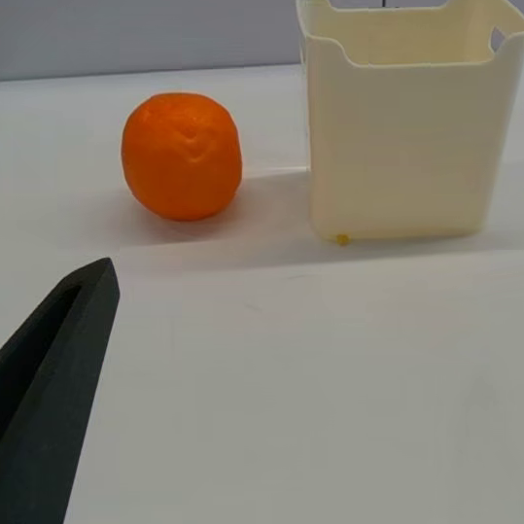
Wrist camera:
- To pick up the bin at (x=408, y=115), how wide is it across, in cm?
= 10.9
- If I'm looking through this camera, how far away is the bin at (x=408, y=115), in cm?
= 33.3
